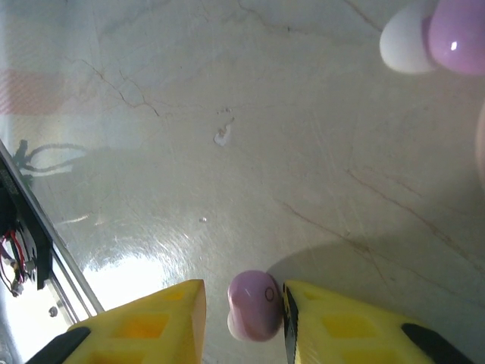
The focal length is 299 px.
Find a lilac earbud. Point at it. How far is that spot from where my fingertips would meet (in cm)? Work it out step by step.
Where the fingertips would meet: pixel (243, 295), depth ~ 9.3 cm
Lilac earbud: pixel (255, 305), depth ~ 8.9 cm
Ahead = object depth - fingertip depth = 8.9 - 9.3 = -0.4 cm
Right of the fingertips ~ 0.4 cm
Down from the fingertips ~ 0.2 cm
Total distance = sqrt(ahead**2 + right**2 + down**2) = sqrt((-0.4)**2 + 0.4**2 + 0.2**2) = 0.6 cm
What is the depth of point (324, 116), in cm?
7.6
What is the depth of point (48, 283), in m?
0.290
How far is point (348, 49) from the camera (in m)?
0.069
